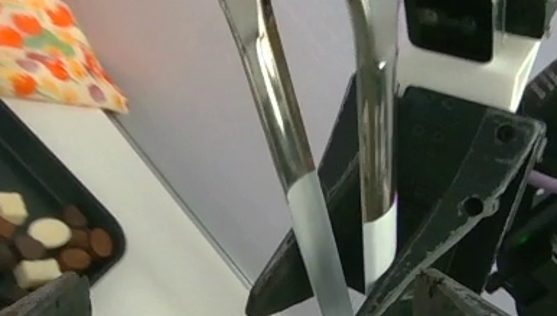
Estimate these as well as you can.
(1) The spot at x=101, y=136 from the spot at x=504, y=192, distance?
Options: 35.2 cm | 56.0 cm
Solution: 56.0 cm
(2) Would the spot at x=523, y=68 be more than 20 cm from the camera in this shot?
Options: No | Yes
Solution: Yes
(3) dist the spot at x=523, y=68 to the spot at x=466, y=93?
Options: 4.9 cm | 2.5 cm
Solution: 2.5 cm
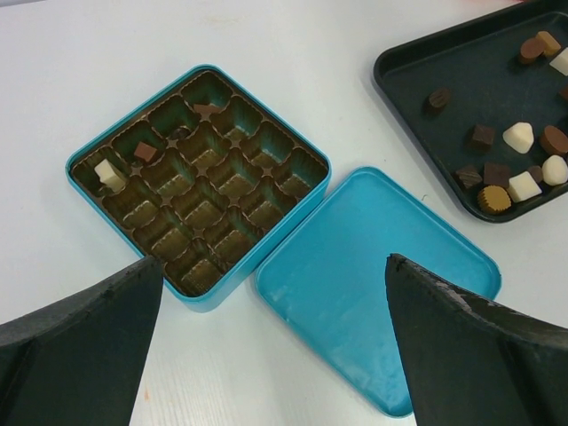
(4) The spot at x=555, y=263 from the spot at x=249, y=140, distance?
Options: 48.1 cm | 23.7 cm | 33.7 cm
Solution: 33.7 cm
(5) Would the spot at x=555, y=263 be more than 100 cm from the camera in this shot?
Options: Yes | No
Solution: No
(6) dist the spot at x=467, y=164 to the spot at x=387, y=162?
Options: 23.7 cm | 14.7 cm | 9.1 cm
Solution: 9.1 cm
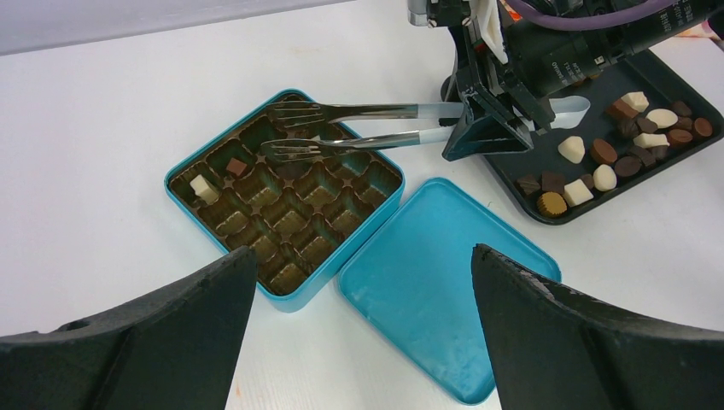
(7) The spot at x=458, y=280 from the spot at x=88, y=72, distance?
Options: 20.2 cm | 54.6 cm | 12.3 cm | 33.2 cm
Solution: 54.6 cm
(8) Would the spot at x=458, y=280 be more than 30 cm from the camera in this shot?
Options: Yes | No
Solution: Yes
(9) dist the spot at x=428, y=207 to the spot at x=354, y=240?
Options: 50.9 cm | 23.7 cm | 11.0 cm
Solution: 11.0 cm
